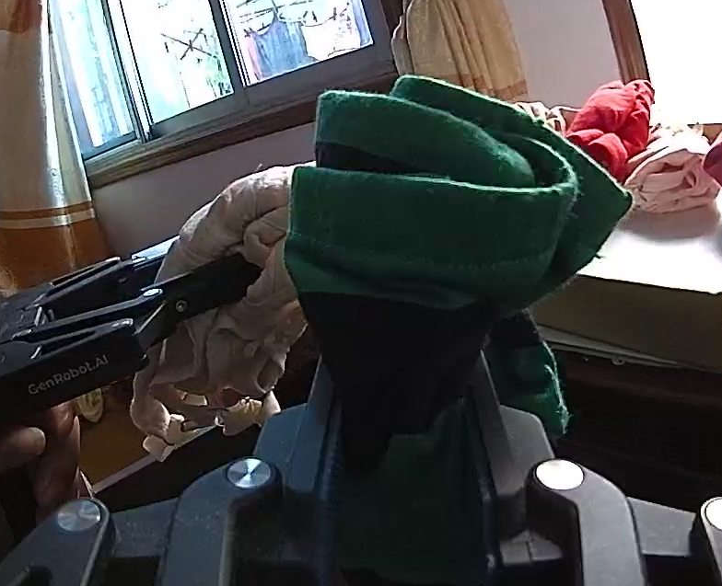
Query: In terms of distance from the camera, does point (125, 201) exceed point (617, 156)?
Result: yes
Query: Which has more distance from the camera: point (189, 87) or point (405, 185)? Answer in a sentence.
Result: As for point (405, 185) and point (189, 87), the farther away is point (189, 87).
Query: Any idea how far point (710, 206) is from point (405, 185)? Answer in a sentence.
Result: The distance separating point (710, 206) and point (405, 185) is roughly 0.289 m.
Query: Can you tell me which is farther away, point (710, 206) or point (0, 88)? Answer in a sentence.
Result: Between point (0, 88) and point (710, 206), the one that lies farther from the camera is point (0, 88).
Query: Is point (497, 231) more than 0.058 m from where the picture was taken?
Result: yes
